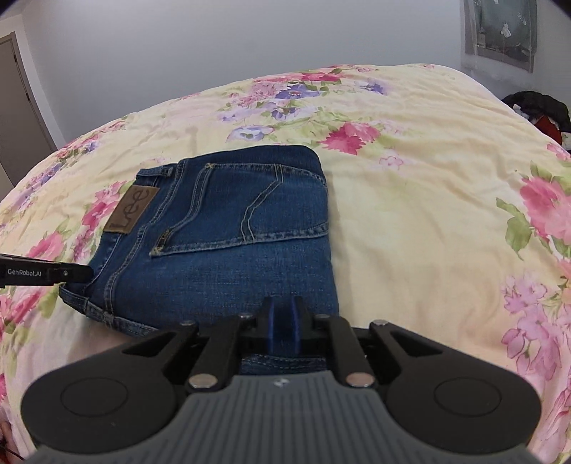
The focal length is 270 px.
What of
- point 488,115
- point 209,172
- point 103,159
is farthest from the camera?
point 103,159

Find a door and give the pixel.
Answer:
(21,106)

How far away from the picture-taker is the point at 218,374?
5.9cm

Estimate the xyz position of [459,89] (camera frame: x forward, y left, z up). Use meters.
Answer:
(0.468, -0.431, 0.369)

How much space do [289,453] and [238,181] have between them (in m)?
0.26

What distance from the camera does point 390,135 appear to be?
13.55 inches

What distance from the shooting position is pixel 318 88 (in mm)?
548

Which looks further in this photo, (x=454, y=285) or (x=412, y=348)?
(x=454, y=285)

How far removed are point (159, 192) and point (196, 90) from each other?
1.88 m

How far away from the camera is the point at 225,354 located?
69 mm

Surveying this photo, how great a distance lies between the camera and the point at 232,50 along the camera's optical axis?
59.04 inches

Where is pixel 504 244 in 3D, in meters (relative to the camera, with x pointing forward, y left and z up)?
(0.192, -0.213, -0.004)

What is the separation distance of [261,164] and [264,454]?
28.3 centimetres

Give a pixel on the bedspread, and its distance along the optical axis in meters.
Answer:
(428, 199), 0.251 meters

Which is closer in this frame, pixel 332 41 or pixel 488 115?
pixel 488 115

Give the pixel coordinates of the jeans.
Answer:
[228, 232]

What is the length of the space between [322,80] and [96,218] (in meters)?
0.63

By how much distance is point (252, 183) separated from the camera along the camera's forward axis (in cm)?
26.4

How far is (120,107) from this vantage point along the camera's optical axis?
1826 millimetres

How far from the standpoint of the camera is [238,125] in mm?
455
